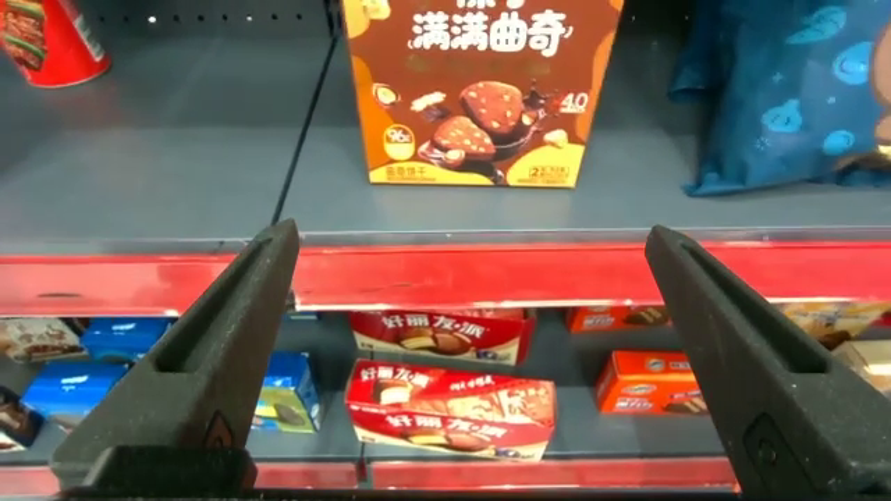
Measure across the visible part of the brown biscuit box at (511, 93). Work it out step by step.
True size ≈ 13.2 cm
Endpoints: (357, 93), (597, 93)
Size in pixels = 597 - 357 = 240 px
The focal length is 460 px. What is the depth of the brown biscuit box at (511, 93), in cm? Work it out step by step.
Distance from the camera = focal length × true size / size in pixels = 460 × 13.2 / 240 = 25.3 cm
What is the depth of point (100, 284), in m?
0.27
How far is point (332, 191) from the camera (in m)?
0.30
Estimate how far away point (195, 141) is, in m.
0.34
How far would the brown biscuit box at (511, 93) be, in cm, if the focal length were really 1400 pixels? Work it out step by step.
Distance from the camera = focal length × true size / size in pixels = 1400 × 13.2 / 240 = 77.0 cm
